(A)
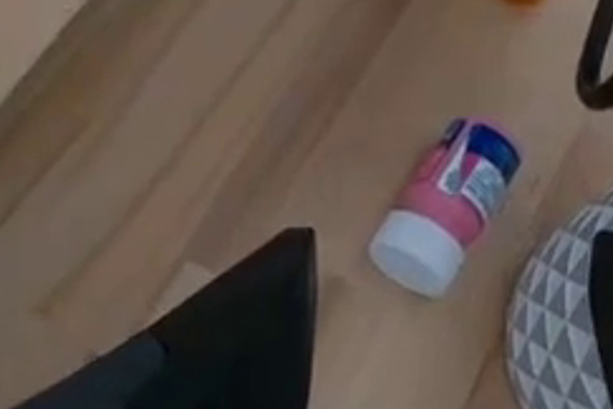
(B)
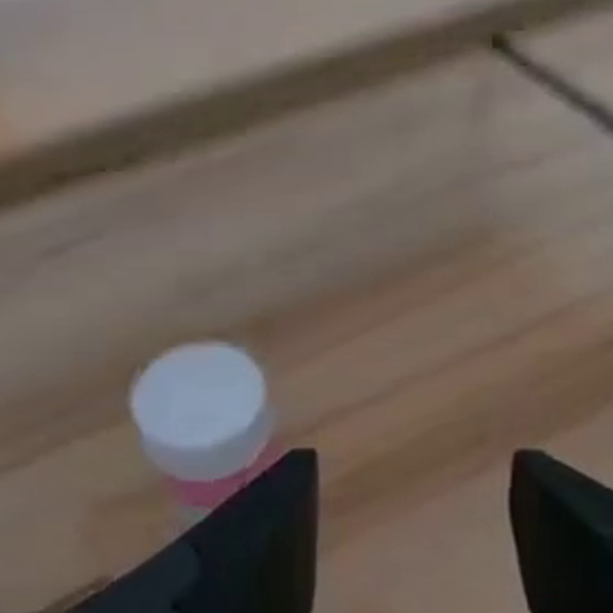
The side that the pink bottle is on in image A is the right.
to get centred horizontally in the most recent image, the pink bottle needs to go right.
